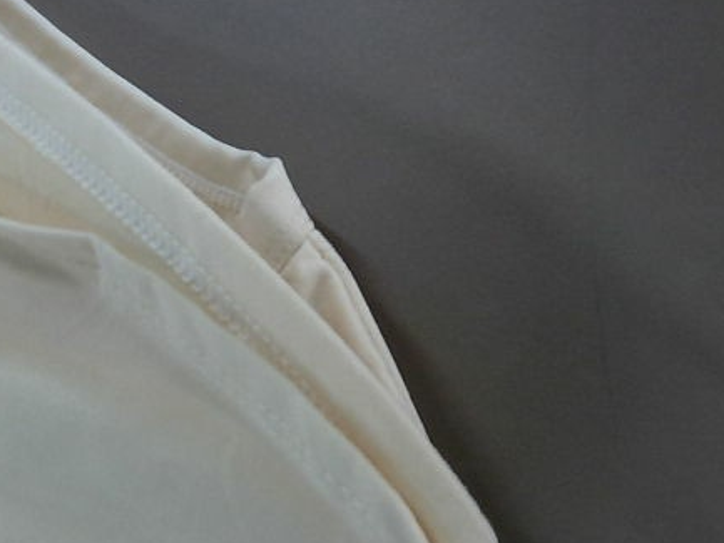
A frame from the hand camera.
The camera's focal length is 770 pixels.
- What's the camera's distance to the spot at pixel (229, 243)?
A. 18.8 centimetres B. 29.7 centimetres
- A.
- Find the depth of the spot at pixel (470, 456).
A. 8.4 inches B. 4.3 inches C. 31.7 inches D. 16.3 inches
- A.
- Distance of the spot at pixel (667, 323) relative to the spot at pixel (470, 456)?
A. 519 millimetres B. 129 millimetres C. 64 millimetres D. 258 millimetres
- C.
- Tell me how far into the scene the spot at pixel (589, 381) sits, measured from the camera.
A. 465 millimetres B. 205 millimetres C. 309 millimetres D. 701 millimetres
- B.
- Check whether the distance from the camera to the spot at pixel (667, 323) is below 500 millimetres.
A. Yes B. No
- A.
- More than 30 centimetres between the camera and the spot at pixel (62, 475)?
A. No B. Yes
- A.
